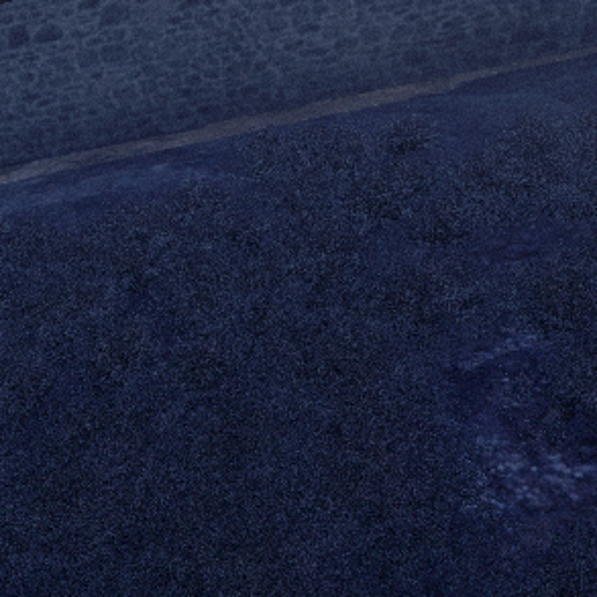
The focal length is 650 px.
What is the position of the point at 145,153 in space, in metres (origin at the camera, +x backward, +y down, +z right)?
(-11.15, -2.52, -2.71)

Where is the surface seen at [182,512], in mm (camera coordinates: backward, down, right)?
(-3786, 1277, -706)

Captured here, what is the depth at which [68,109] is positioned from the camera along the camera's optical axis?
11615 millimetres

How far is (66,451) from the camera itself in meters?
4.38

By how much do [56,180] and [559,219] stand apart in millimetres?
7679

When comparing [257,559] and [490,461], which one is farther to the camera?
[490,461]

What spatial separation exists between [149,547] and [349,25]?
10309mm

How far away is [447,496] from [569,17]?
35.9ft

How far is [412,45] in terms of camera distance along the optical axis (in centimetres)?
1208

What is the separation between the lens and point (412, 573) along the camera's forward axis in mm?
3614

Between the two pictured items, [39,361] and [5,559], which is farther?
[39,361]

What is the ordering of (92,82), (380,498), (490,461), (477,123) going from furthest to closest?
(92,82) → (477,123) → (490,461) → (380,498)

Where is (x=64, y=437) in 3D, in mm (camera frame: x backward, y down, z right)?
(-4646, 1046, -1770)

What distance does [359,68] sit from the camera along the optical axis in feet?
39.8

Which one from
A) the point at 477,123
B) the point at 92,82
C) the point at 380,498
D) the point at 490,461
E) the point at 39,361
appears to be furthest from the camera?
the point at 92,82

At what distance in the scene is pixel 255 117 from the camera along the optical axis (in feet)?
39.6

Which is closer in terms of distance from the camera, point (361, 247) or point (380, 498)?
point (380, 498)

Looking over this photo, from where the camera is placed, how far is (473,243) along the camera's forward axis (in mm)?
6729

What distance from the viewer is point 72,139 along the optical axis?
11.9m

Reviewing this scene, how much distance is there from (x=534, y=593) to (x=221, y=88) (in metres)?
10.3

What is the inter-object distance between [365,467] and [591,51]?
1086 cm

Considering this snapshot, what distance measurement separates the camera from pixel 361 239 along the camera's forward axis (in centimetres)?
695

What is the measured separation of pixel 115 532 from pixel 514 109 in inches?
350
